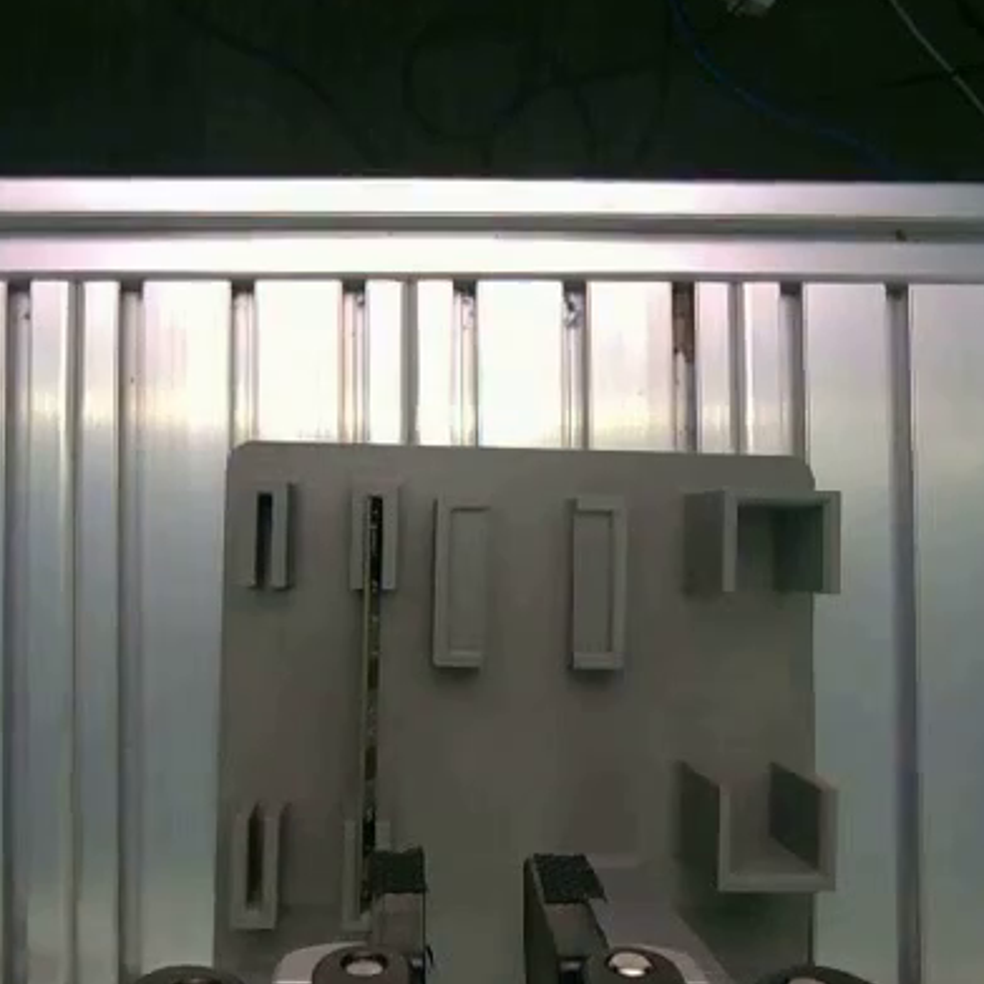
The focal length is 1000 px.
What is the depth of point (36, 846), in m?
0.346
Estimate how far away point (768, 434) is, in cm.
36.0
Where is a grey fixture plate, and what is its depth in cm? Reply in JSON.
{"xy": [595, 622], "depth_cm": 33.9}
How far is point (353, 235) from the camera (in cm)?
35.9
